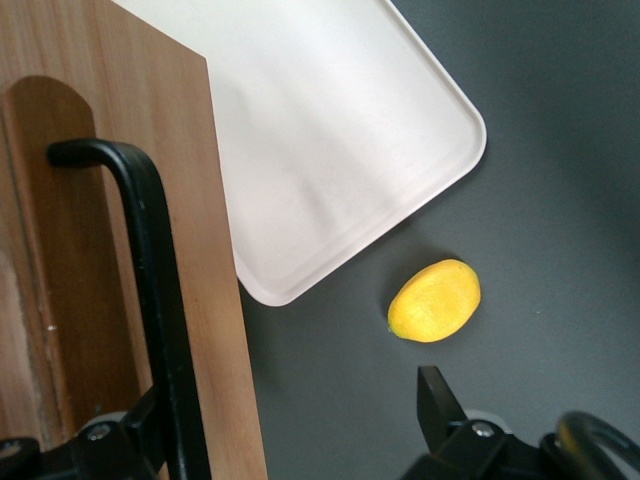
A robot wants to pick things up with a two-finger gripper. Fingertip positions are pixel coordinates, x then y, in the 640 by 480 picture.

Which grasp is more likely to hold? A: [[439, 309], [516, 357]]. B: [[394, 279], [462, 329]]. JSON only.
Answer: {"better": "B", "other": "finger_hits_object"}

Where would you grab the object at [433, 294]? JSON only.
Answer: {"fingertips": [[402, 268], [464, 329]]}

